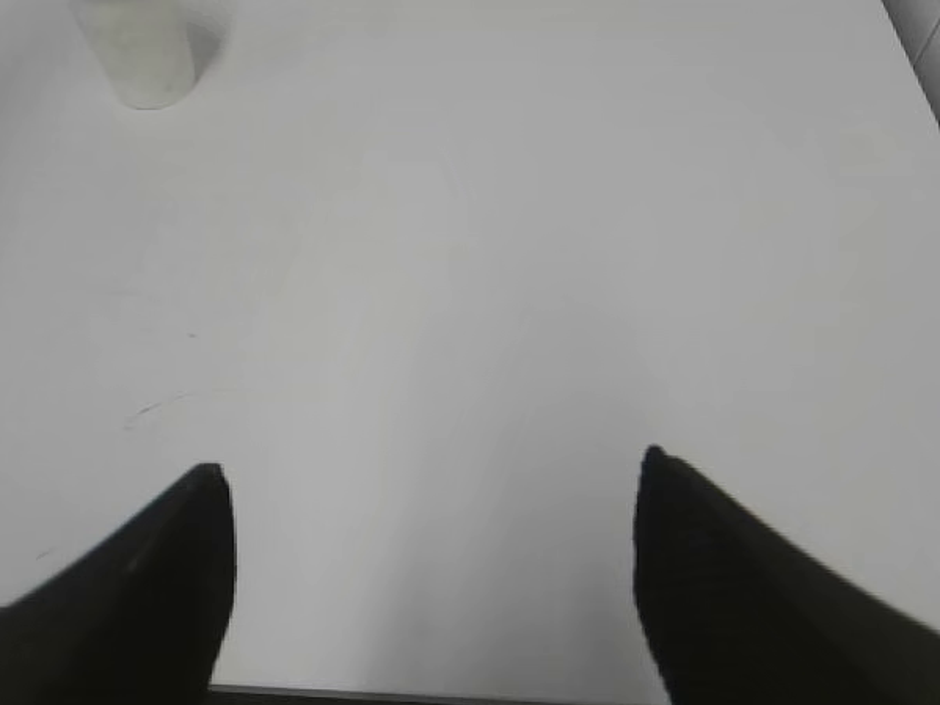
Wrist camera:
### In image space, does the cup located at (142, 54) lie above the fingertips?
yes

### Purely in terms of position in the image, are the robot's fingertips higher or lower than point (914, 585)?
higher

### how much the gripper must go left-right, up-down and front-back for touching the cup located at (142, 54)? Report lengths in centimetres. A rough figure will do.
16 centimeters left, then 4 centimeters up, then 39 centimeters forward

